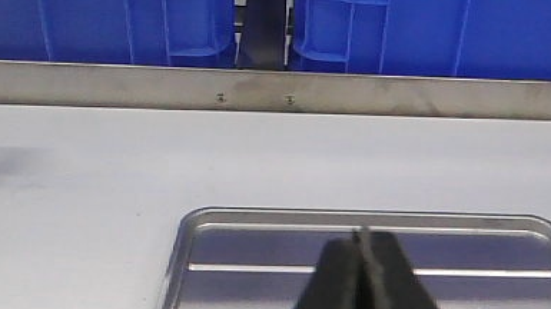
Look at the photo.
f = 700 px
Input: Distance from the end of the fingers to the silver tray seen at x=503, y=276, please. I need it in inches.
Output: It's 12.6 in.
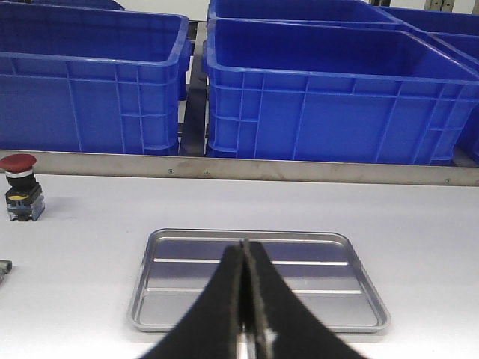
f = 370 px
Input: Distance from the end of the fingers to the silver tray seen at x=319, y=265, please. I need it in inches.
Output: It's 12.5 in.
